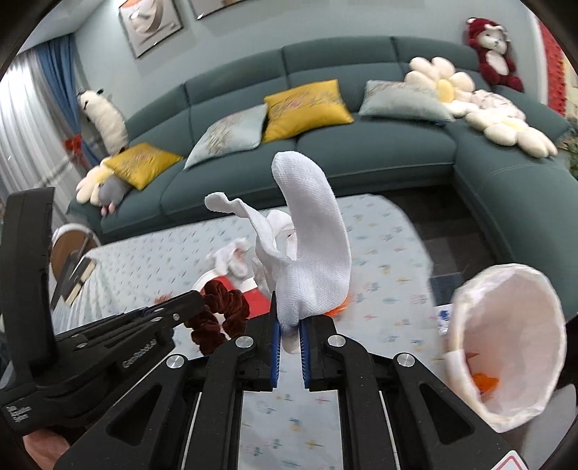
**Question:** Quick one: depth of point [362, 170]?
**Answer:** 0.799 m

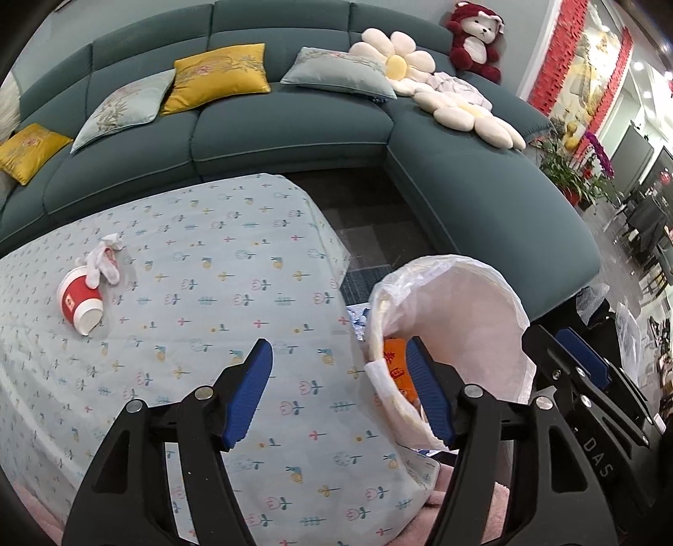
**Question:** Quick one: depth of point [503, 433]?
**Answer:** 0.061 m

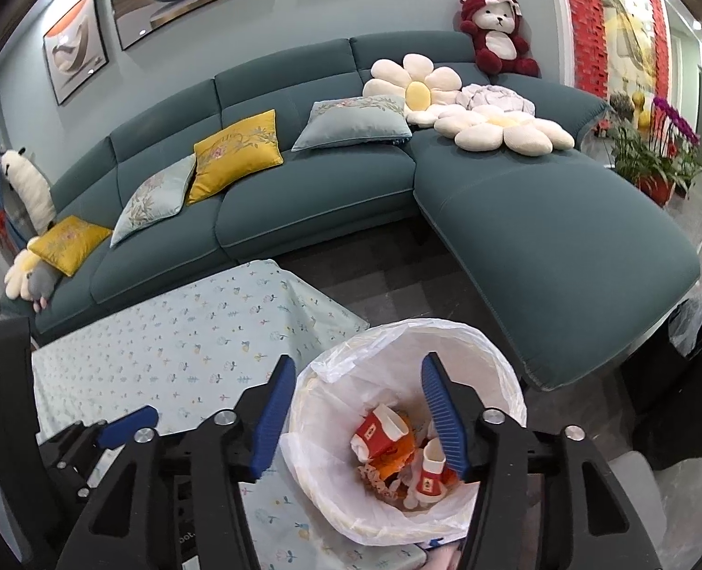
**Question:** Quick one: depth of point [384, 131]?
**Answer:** 0.894 m

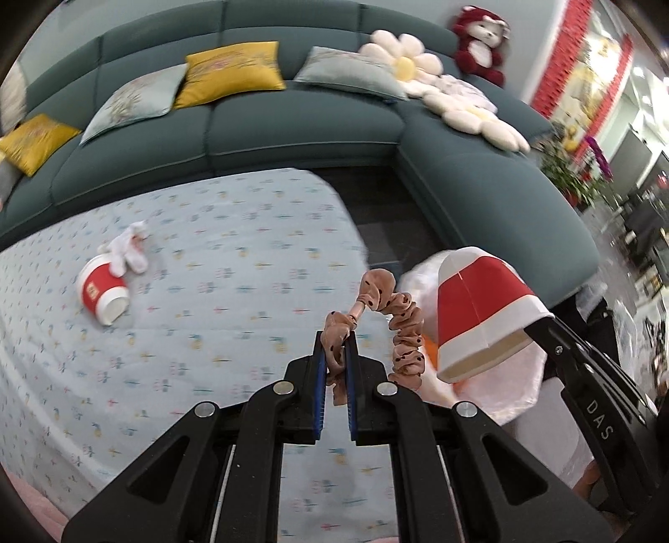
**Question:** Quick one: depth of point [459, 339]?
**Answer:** 0.148 m

